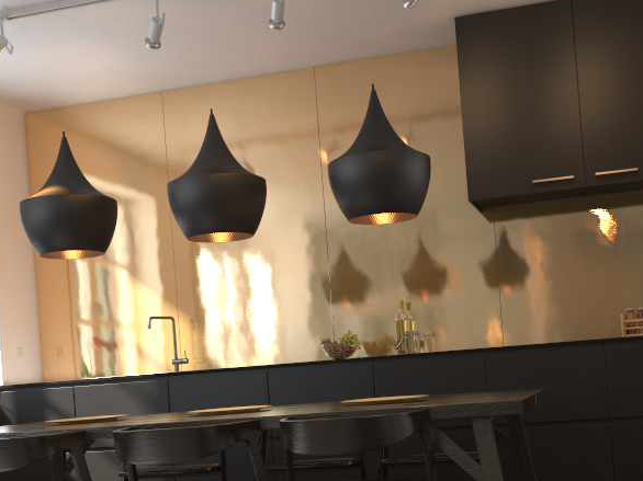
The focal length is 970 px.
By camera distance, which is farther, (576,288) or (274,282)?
(274,282)

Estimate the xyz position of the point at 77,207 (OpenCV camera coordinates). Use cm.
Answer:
(-102, -13, 414)

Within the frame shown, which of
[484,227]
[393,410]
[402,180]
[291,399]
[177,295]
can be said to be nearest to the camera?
[393,410]

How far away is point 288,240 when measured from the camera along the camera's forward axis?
6.35m

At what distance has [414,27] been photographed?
5.84m

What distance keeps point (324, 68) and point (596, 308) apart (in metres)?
2.30

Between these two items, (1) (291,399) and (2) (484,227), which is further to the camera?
(2) (484,227)

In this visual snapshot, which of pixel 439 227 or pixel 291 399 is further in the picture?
pixel 439 227

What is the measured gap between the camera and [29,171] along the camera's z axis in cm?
697

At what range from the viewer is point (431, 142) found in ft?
20.1

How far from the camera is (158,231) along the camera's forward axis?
6.63 metres

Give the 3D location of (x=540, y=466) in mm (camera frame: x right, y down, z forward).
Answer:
(1167, 1199, 5034)

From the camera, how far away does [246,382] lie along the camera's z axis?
5579 mm

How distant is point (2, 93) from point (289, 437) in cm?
431

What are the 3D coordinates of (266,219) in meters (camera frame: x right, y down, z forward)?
(-0.36, -0.13, 6.41)

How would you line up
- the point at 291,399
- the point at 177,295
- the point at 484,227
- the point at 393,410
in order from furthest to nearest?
the point at 177,295 > the point at 484,227 > the point at 291,399 > the point at 393,410

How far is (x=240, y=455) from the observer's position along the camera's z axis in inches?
218

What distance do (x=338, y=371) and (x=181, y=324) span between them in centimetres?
151

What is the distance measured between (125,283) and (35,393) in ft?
3.40

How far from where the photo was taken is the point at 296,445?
120 inches

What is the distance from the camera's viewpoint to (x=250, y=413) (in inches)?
147

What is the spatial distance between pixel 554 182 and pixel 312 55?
5.78ft

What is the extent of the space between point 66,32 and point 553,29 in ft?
8.80
